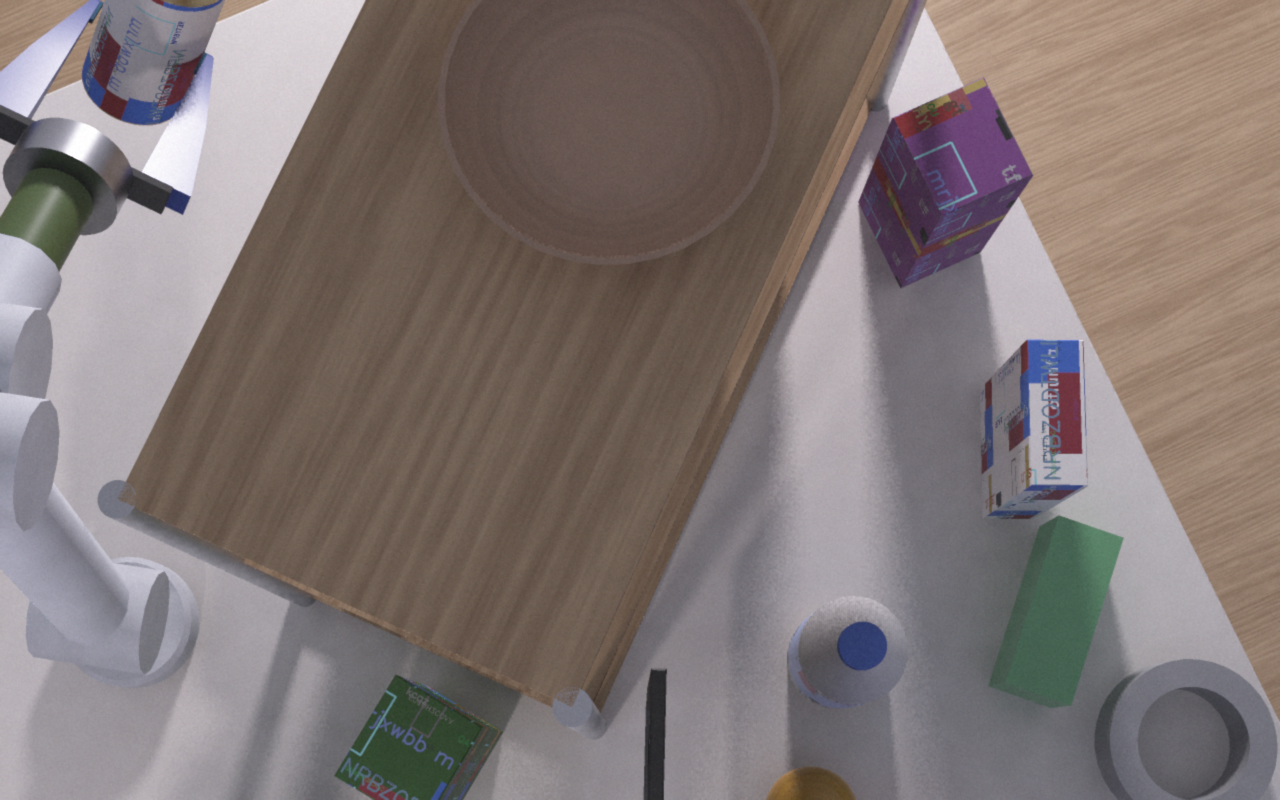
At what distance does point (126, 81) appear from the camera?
50.02 inches

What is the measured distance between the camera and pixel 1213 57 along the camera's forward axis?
2506mm

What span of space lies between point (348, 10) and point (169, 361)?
0.29m

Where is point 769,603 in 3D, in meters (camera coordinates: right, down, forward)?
(0.091, 0.144, 1.464)

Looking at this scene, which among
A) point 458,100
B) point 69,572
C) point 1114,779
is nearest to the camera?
point 458,100

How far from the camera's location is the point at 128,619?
132.2cm

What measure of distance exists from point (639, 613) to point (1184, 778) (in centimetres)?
39.7

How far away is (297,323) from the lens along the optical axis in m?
0.94

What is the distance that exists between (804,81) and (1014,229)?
1.909ft

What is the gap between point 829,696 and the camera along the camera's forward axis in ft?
4.37

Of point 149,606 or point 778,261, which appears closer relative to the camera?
point 778,261

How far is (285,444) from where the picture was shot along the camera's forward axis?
934 mm

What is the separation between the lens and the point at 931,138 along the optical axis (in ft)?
4.30

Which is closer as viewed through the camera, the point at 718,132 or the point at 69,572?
the point at 718,132

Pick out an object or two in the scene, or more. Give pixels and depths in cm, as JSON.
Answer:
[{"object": "box", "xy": [1034, 430], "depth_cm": 130.3}]

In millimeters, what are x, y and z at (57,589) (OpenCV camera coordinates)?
(-339, 110, 1208)

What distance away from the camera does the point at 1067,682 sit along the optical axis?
138.7 centimetres

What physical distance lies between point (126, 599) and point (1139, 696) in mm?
676
